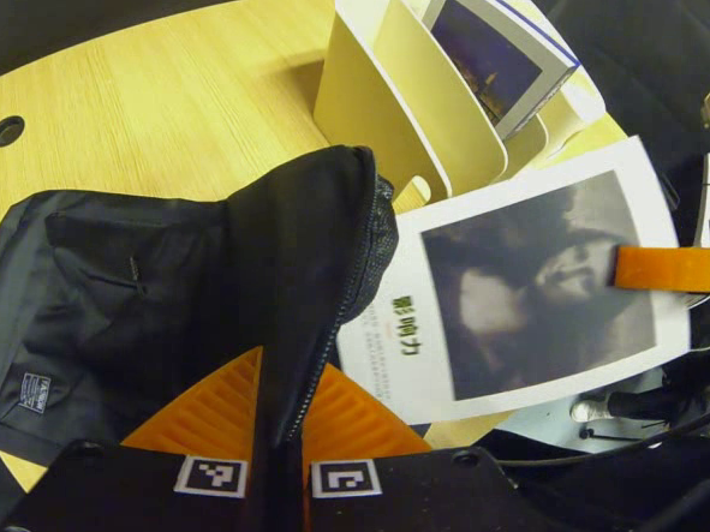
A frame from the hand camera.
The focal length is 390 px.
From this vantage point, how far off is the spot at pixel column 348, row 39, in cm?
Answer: Roughly 30.0 cm.
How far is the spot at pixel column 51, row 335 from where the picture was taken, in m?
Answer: Roughly 0.262 m.
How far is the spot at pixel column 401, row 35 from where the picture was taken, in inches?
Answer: Roughly 13.7 in.
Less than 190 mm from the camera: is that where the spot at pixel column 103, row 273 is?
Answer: No.
